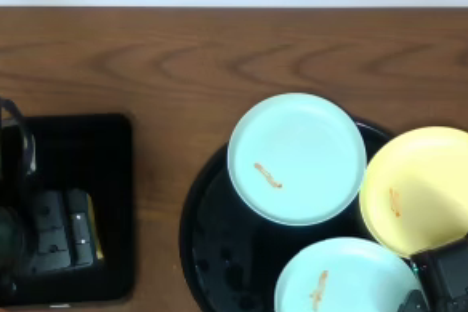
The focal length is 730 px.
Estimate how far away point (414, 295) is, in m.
0.799
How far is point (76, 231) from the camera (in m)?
0.609
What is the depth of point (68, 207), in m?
0.601
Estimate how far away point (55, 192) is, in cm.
58.9
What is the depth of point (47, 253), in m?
0.590
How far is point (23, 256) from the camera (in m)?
0.567
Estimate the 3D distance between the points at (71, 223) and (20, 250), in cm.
6.6
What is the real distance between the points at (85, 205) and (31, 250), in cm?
6.4
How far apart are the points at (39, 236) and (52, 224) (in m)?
0.014
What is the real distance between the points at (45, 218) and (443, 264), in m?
0.356
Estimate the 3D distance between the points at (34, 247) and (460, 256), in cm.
37.9
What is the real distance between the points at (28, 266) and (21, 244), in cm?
4.3
